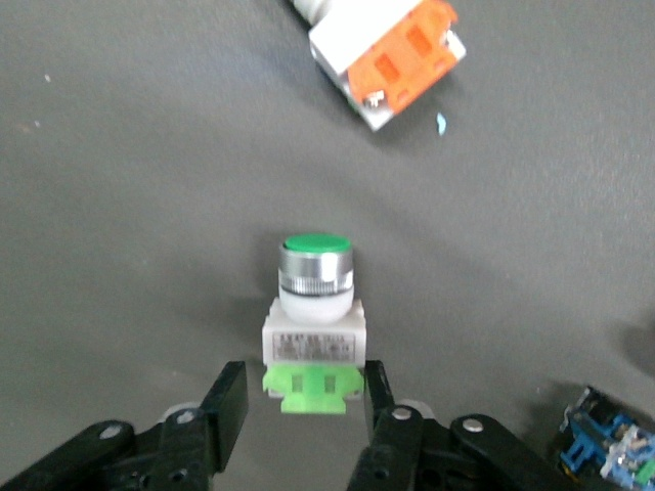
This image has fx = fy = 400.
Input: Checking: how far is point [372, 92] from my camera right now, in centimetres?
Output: Its depth is about 11.9 cm.
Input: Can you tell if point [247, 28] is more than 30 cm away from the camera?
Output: no
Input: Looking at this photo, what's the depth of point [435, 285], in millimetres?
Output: Roughly 164 mm.
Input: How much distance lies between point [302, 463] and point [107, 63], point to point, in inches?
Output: That's roughly 7.4 in.
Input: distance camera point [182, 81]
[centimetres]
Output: Roughly 14.4 cm.
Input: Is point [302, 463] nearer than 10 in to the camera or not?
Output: yes
